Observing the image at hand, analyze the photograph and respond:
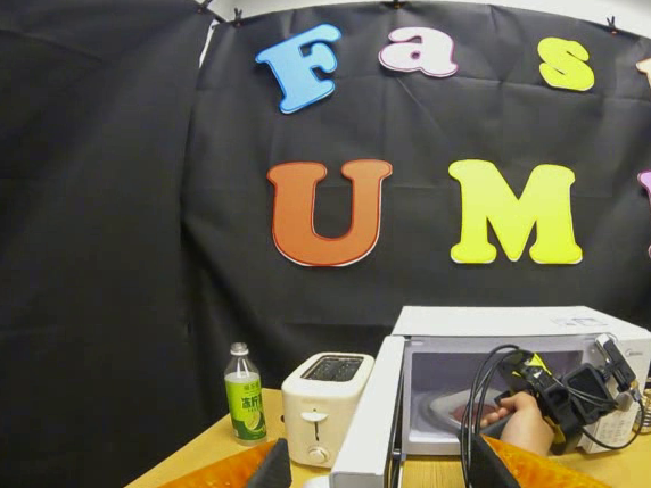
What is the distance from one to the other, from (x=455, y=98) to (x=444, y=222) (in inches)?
15.85

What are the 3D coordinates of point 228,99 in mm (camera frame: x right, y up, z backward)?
(-291, 468, -944)

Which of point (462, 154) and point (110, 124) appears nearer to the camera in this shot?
point (110, 124)

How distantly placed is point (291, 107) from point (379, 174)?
33.6 cm

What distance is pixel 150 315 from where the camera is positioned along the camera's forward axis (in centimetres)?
79.4

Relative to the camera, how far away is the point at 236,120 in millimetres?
938

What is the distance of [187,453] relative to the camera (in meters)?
0.473

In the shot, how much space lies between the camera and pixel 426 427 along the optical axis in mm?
490

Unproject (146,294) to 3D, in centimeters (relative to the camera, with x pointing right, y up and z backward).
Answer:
(-43.4, -12.1, -79.2)

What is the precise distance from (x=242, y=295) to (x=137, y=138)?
526 millimetres

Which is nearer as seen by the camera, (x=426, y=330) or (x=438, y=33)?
(x=426, y=330)

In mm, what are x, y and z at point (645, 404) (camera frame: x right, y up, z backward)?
(574, -322, -405)

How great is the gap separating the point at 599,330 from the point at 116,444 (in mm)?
1027

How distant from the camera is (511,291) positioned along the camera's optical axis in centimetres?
77.6

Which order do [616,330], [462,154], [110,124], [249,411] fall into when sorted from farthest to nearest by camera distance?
[462,154] > [110,124] > [249,411] > [616,330]

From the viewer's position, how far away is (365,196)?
877mm

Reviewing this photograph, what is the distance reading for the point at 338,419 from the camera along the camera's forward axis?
44.9 centimetres

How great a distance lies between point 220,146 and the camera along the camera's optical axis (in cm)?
92.1

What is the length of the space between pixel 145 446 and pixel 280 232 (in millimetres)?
716

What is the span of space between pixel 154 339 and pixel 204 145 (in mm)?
574

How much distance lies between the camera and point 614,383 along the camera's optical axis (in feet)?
1.041

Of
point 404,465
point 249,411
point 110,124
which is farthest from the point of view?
point 110,124

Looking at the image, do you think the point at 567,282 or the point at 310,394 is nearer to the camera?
the point at 310,394
